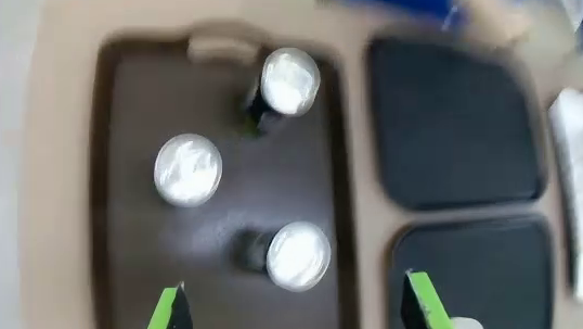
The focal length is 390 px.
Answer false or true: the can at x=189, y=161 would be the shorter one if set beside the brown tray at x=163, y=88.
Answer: True.
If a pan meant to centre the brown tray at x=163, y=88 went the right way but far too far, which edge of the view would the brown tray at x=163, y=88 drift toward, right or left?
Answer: Right.
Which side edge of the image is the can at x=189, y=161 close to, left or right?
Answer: Left.
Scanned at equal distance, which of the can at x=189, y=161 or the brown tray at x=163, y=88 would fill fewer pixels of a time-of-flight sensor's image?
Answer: The can.
